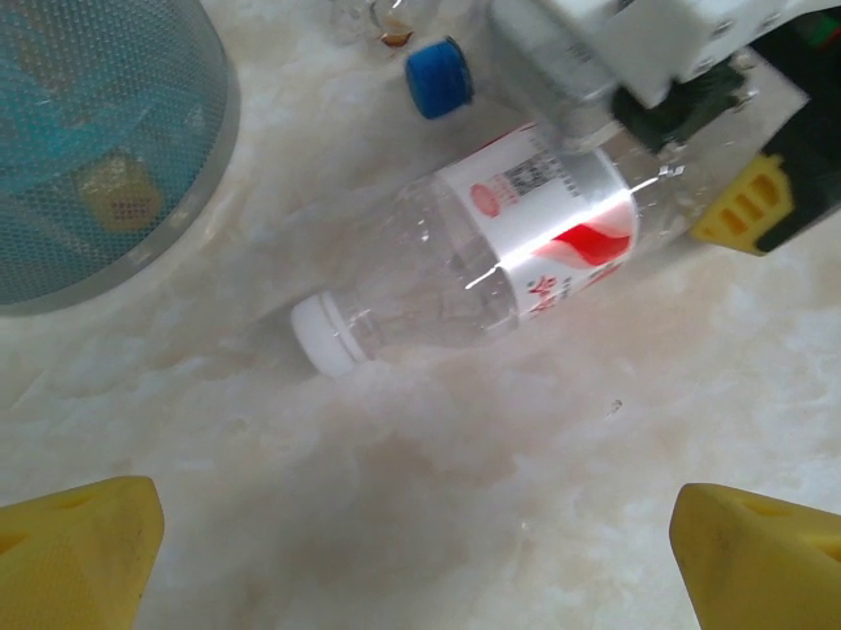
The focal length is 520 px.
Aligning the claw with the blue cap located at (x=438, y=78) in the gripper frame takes 0.9 cm to the right and 6.8 cm up.
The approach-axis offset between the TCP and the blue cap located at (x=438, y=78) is 17.9 cm.
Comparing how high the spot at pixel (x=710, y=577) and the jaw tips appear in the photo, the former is lower.
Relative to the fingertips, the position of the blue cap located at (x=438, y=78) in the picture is higher.
